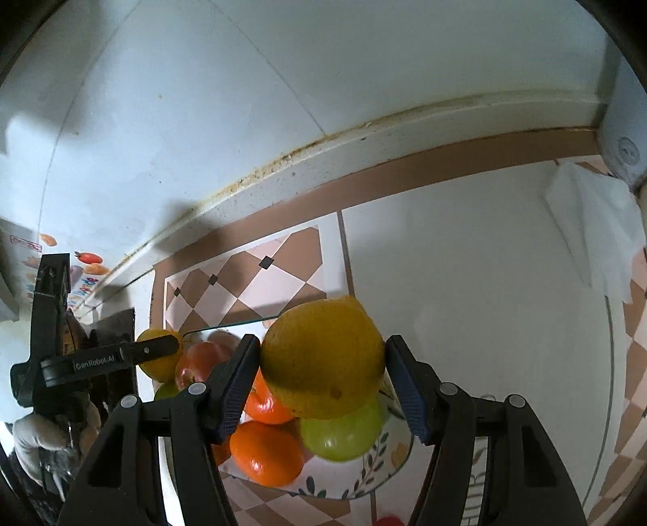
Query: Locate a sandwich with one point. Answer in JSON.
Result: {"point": null}
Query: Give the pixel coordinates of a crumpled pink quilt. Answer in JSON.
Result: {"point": null}
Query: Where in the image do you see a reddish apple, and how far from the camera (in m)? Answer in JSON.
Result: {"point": [196, 364], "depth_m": 0.177}
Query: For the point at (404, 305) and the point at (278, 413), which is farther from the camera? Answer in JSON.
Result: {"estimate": "point at (404, 305)"}
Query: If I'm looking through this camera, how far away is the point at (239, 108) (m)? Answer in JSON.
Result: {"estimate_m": 0.146}
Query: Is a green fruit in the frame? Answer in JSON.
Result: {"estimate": true}
